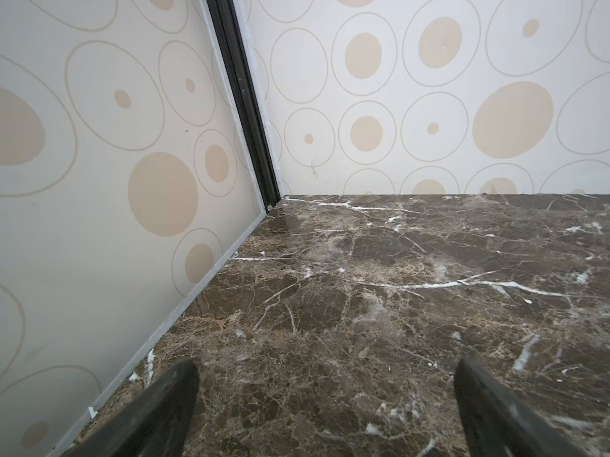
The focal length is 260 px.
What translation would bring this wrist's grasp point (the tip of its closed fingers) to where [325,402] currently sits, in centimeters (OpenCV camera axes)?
(0.9, 7.5, 10.1)

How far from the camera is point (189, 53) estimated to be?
0.389 metres

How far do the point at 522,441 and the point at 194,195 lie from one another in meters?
0.413

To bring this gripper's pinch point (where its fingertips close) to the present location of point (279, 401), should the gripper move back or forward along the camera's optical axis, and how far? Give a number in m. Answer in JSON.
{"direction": "forward", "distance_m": 0.109}

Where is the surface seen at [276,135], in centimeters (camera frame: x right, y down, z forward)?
(-5.4, -17.3, 51.3)

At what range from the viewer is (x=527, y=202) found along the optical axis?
35.3cm

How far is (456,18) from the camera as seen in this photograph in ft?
1.105

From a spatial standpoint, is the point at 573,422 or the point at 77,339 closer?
the point at 573,422

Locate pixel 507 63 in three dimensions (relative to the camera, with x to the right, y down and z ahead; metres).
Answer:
(0.287, -0.219, 0.339)

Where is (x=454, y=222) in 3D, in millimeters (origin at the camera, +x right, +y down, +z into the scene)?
(214, -8, 348)

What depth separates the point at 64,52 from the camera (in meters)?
0.256

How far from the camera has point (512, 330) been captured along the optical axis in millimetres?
208

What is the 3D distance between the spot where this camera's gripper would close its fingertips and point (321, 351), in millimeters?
147

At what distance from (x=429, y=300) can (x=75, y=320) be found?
1.143 ft

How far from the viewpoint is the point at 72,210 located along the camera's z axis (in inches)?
10.33

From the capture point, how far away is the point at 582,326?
198 mm

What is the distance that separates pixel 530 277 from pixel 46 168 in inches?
18.59

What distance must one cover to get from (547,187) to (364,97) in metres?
0.332

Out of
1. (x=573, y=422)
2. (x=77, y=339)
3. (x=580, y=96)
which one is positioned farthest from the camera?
(x=580, y=96)

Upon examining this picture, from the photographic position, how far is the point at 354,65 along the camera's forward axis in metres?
0.409

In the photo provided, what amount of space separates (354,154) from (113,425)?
46.7 cm

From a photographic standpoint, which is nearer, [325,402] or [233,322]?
[325,402]

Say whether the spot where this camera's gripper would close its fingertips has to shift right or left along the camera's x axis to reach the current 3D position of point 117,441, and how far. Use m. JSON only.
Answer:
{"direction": "left", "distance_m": 0.052}

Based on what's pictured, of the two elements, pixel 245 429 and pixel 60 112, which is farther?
pixel 60 112

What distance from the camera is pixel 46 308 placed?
0.806 feet

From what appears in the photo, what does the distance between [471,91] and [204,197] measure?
1.439ft

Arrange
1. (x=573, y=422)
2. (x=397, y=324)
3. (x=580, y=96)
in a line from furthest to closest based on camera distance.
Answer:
1. (x=580, y=96)
2. (x=397, y=324)
3. (x=573, y=422)
